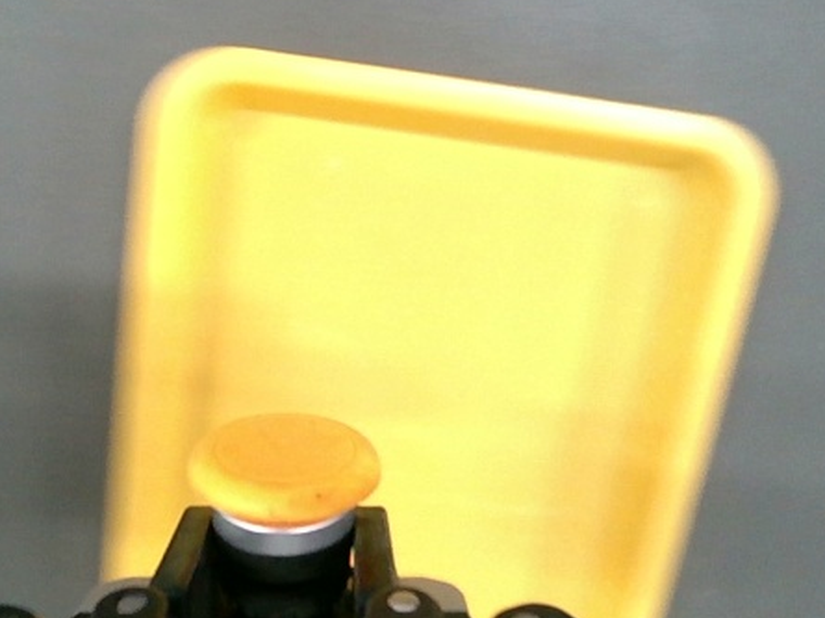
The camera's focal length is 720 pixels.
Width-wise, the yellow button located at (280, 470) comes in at 0.039 metres.
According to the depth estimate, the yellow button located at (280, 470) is 0.146 metres from the camera.
